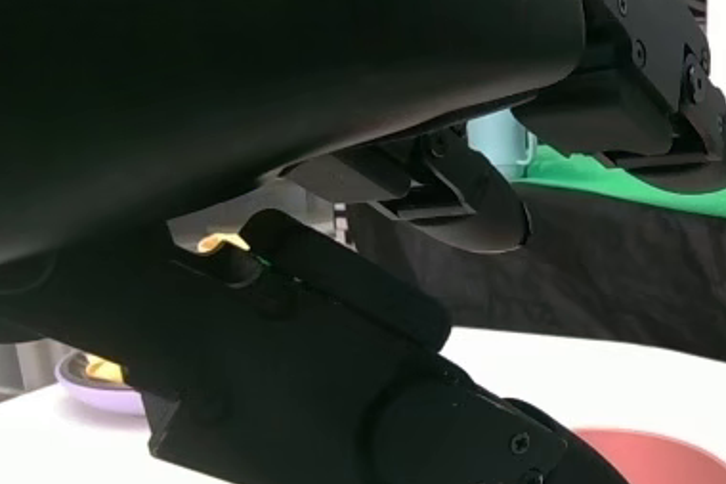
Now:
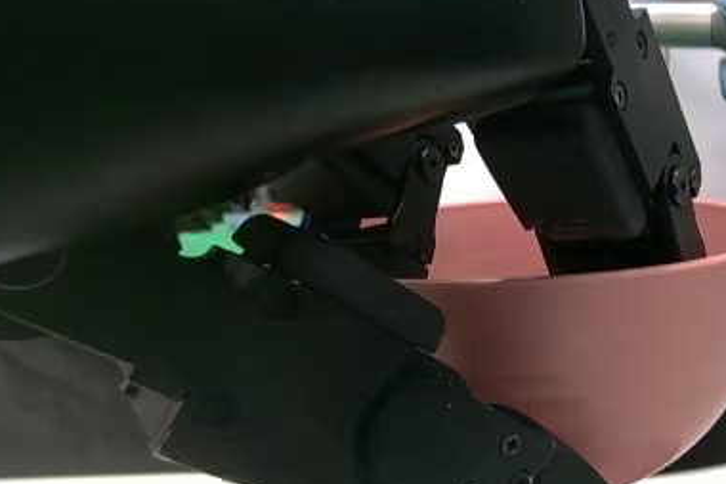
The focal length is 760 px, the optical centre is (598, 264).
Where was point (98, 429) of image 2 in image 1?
[518, 302]
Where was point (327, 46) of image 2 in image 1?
on the gripper
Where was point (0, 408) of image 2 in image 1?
[452, 278]
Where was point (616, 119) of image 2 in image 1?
on the gripper
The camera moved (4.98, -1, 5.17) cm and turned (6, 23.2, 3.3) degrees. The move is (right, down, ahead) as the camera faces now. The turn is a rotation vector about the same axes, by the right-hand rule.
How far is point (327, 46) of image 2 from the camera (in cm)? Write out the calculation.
In image 1: it moves with the camera, so can't triangulate
Estimated depth ≈ 6.4 cm
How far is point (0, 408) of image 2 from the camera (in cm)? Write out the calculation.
In image 1: (452, 278)
Lens distortion: too large to triangulate
Estimated depth ≈ 69.9 cm
